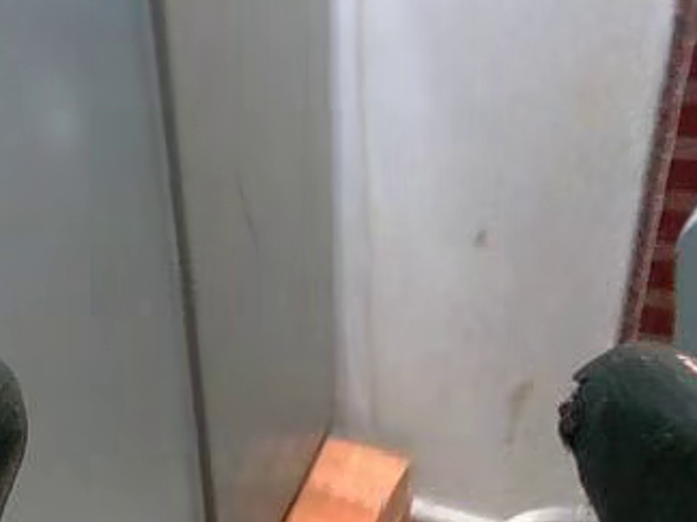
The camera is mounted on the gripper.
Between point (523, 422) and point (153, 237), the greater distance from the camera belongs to point (523, 422).
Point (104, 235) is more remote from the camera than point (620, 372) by 473 millimetres.
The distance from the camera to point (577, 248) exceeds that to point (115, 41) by 386 millimetres.
